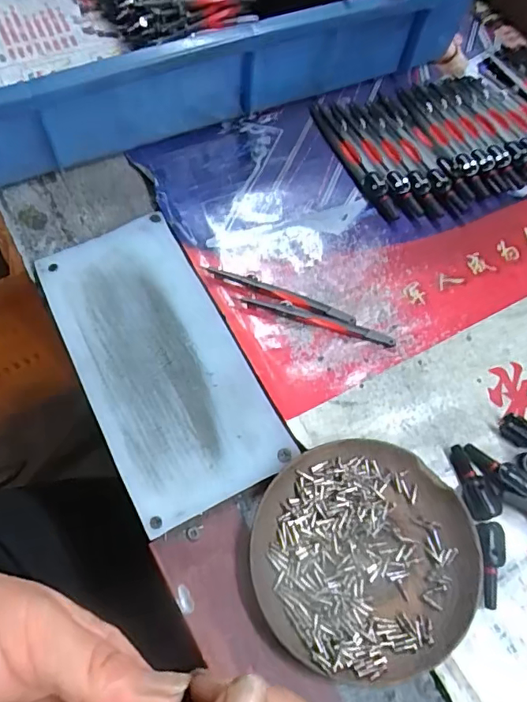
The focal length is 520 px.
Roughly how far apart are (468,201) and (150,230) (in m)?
0.24

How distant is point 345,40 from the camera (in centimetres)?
39.0

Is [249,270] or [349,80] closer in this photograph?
[249,270]

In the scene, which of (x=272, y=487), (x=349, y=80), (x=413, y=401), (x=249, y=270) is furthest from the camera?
(x=349, y=80)

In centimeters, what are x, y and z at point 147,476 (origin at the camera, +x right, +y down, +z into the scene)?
(-6.4, 6.9, 28.6)

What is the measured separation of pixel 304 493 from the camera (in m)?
0.29

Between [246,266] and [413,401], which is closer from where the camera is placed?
[413,401]

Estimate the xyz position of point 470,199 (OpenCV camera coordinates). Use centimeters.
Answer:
(15.8, -11.6, 39.8)

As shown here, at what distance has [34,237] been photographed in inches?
14.28

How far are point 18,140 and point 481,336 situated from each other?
332mm

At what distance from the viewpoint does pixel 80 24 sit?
0.45 metres

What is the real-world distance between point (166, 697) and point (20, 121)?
1.058 ft

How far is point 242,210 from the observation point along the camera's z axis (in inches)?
15.01

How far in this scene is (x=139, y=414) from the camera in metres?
0.30

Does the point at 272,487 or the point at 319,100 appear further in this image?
the point at 319,100

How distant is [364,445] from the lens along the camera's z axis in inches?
11.62

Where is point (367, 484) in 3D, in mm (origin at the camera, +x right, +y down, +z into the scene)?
(58, 74, 290)

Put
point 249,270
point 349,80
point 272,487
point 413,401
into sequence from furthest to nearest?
1. point 349,80
2. point 249,270
3. point 413,401
4. point 272,487

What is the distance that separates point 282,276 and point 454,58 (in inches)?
11.45

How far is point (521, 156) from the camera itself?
41.0 cm

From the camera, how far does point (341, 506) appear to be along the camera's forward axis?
284 mm

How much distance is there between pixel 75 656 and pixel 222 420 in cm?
15.2
